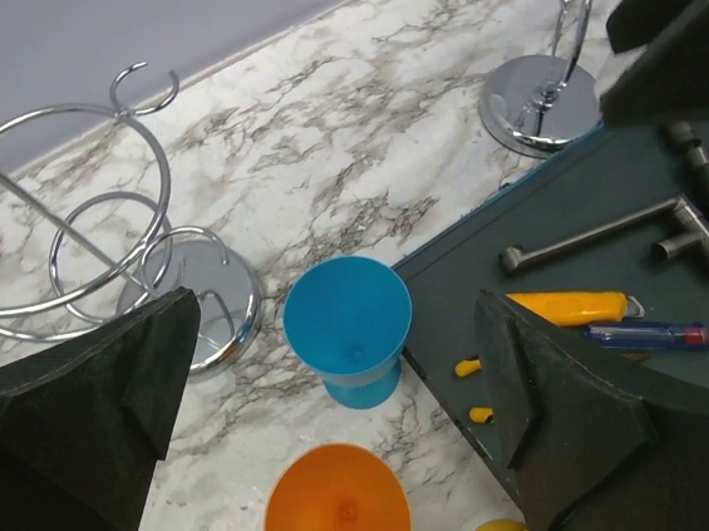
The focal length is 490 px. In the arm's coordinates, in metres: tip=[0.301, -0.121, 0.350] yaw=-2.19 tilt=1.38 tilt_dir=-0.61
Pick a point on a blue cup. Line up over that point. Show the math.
Blue cup: pixel (348, 308)
Going straight down, the gripper lands at: (367, 440)
Gap right in the image ≈ -0.011 m
Gap up in the image ≈ 0.082 m
Image right, in the arm's axes = (cos(yaw), sin(yaw)) = (cos(-2.19), sin(-2.19)) = (-0.580, -0.814)
Image up, in the arm's axes = (-sin(yaw), cos(yaw)) = (0.814, -0.580)
Move = gap right × image right + gap up × image up = -0.011 × (-0.580, -0.814) + 0.082 × (0.814, -0.580) = (0.073, -0.039) m
Goal = tip + move = (0.301, -0.121) + (0.073, -0.039) = (0.374, -0.160) m
Length of the move = √(0.073² + (-0.039)²) = 0.083 m
Lined up before the move (within 0.02 m)? 0.083 ≥ 0.02, so no
